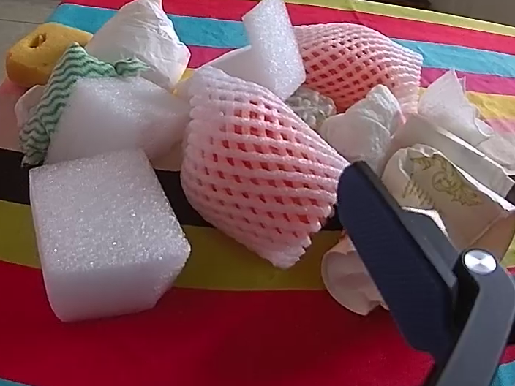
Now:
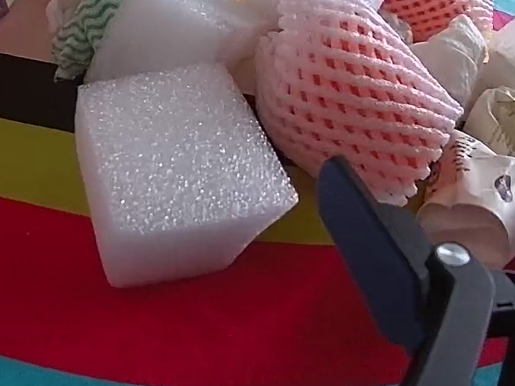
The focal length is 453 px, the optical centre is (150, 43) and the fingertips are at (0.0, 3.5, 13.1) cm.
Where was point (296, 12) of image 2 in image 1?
[201, 105]
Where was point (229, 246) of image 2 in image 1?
[146, 288]
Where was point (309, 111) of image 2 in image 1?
[212, 182]
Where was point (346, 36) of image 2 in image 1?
[239, 121]
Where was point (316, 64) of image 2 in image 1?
[214, 146]
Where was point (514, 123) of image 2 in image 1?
[429, 176]
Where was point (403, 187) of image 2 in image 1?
[298, 239]
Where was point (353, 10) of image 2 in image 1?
[248, 99]
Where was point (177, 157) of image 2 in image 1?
[98, 219]
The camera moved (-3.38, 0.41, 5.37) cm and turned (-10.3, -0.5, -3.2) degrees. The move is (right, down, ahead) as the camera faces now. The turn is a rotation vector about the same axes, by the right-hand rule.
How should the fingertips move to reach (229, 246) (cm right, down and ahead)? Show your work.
Same point in image 1: (146, 288)
Lens distortion: too large to triangulate
Depth ~ 14.5 cm
Right of the camera ~ 2.7 cm
Down from the camera ~ 7.1 cm
From the fingertips = (right, down, depth) - fingertips = (2.7, 7.1, 14.5) - (0.0, 3.5, 13.1) = (2.7, 3.6, 1.4) cm
Between the fingers? no
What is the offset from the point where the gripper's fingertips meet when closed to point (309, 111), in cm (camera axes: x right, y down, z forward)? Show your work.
Same point in image 1: (212, 182)
Lens distortion: small
Without the rotation = (212, 182) rotated by (10.3, 0.5, 3.2) degrees = (208, 100)
Parallax in x = 208 - 309 = -101 px
Pixels from centre = 208 - 150 = 58 px
Depth = (focal length * move right - pixels from centre * move ahead) / parallax = (453 * (-3.38) - 58 * 5.37) / (-101) = (-1531.14 - 311.46) / (-101) = -1842.6 / (-101) = 18.2 cm
Right of the camera ~ 6.7 cm
Down from the camera ~ 2.9 cm
From the fingertips = (right, down, depth) - fingertips = (6.7, 2.9, 18.2) - (0.0, 3.5, 13.1) = (6.7, -0.6, 5.1) cm
Between the fingers? no
